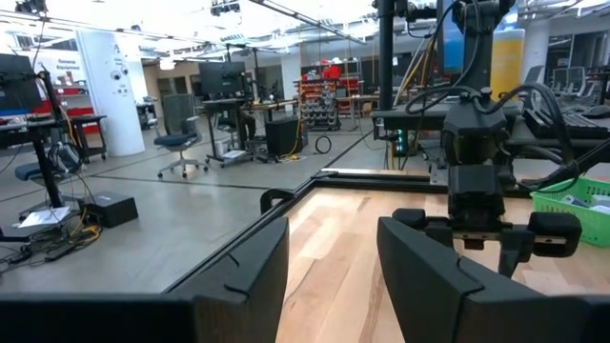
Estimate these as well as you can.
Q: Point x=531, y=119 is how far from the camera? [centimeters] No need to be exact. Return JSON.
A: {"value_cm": 97}
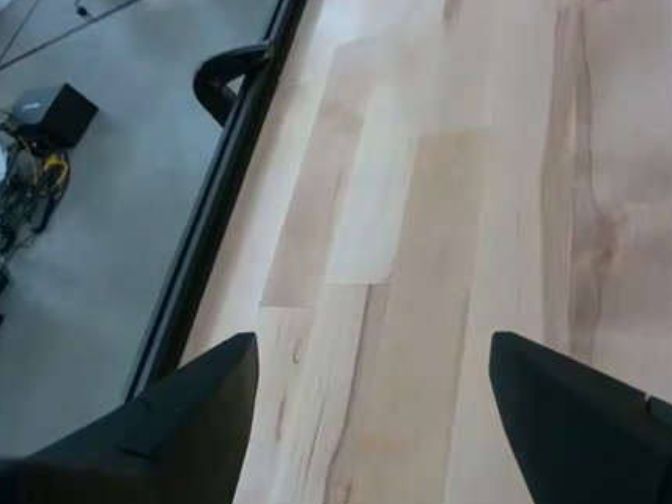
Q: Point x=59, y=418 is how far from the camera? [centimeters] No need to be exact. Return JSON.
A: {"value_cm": 180}
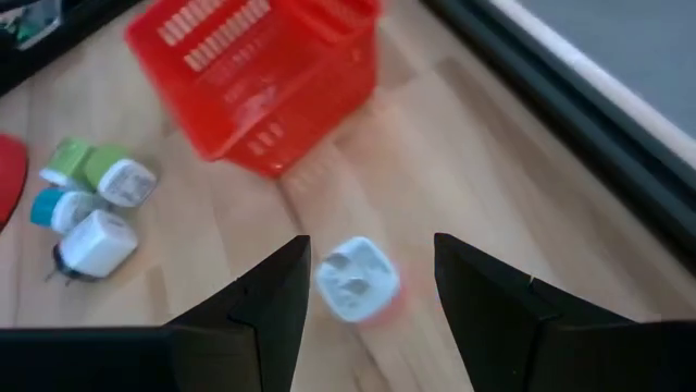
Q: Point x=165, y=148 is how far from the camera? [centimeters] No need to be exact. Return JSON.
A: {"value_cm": 26}
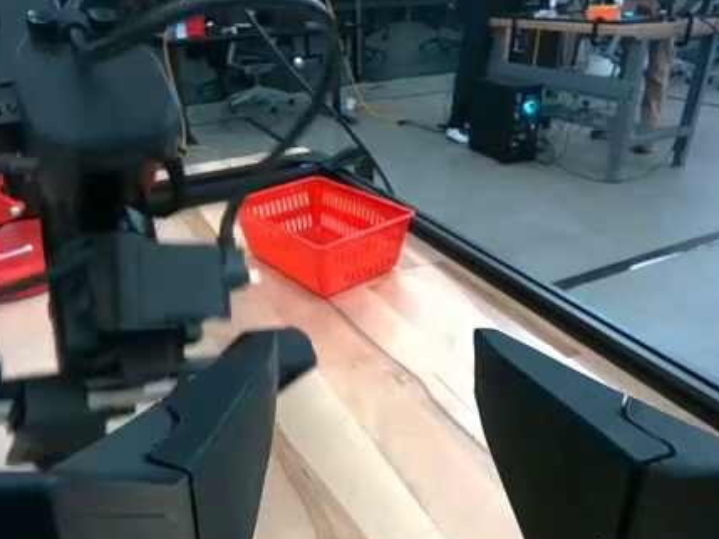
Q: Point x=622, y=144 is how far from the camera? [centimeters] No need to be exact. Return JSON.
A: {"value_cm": 324}
